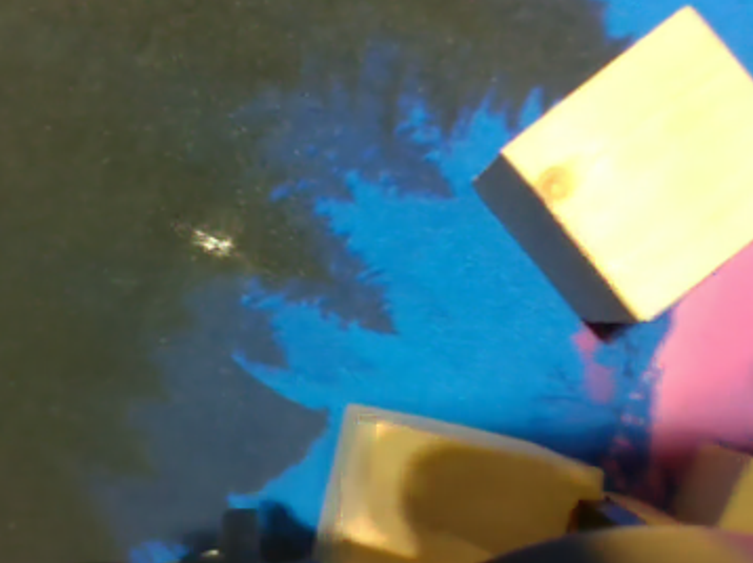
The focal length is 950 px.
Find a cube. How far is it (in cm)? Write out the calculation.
Location: (665, 162)
Opposite edges: (578, 89), (719, 265)
Size in pixels = sqrt((719 - 578)**2 + (265 - 89)**2) = 226 px
True size ~ 4.8 cm
Depth = focal length * true size / size in pixels = 950 * 4.8 / 226 = 20.2 cm
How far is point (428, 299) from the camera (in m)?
0.256
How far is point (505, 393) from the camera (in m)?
0.255
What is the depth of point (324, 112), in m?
0.259
